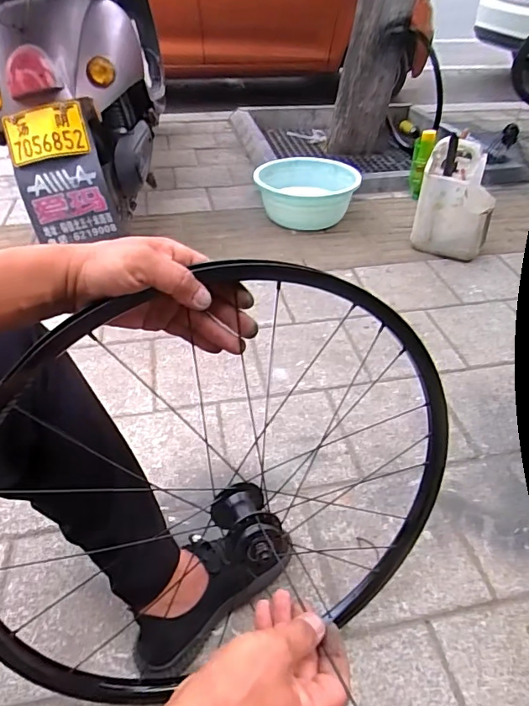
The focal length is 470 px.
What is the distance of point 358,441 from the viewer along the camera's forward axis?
0.939 metres

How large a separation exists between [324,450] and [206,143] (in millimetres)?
1938

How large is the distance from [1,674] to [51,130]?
1.063m

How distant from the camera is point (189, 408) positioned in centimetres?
100.6

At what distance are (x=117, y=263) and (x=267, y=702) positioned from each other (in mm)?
333

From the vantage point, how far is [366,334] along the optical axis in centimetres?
119.6

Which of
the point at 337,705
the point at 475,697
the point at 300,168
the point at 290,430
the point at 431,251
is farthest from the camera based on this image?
the point at 300,168

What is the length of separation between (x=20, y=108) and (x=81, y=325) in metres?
0.966

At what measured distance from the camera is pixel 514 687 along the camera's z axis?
0.636 meters

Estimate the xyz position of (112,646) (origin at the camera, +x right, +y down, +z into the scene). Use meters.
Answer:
(-0.216, 0.419, 0.671)

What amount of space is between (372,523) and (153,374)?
57.6 centimetres

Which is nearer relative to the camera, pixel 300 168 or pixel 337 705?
pixel 337 705

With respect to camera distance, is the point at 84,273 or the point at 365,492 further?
the point at 365,492

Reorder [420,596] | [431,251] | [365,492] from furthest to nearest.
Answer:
[431,251] > [365,492] > [420,596]

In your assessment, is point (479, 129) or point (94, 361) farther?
point (479, 129)

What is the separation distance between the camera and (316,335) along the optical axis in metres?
1.182

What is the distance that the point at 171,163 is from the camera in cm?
206.1

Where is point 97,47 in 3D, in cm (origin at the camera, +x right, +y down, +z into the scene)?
(-47.2, -86.4, 132.8)

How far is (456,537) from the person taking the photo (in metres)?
0.791

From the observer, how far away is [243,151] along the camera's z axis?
2114 millimetres

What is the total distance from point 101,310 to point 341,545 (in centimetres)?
59.3

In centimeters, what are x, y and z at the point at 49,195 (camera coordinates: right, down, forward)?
(-52.8, -38.6, 115.0)

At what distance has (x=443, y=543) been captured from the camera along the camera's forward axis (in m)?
0.783
